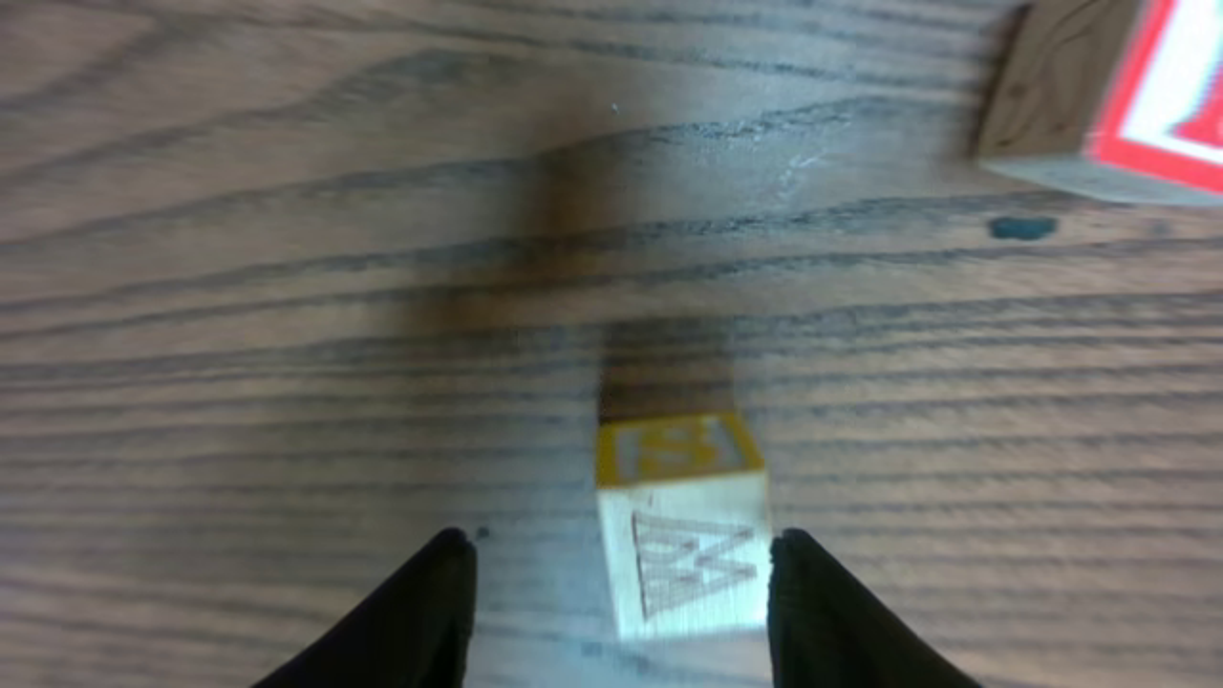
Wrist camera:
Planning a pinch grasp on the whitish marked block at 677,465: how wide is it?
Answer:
26 mm
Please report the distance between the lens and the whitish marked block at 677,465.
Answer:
101 mm
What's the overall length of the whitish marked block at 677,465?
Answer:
38 mm
